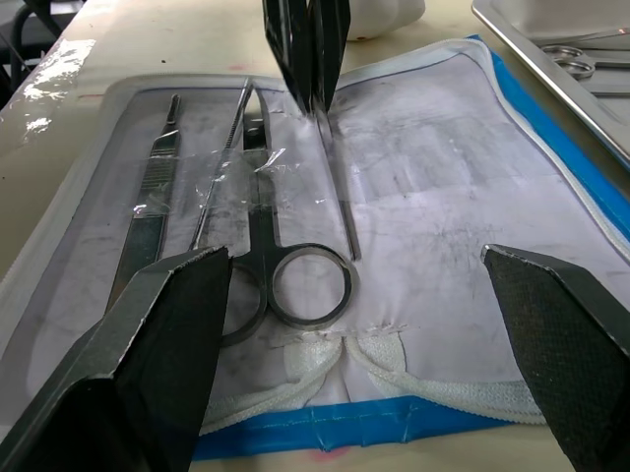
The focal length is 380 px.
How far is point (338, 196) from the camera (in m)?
0.122
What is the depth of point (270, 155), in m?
0.135
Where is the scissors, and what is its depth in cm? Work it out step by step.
Pixel: (266, 260)
Edges: (236, 257), (352, 273)
Size in pixels = √((352 − 236)² + (273 − 257)²) = 117 px
Actual size ≈ 3.2 cm
Depth = focal length × actual size ÷ size in pixels = 380 × 3.2 ÷ 117 = 10.4 cm
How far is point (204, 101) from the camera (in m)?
0.161
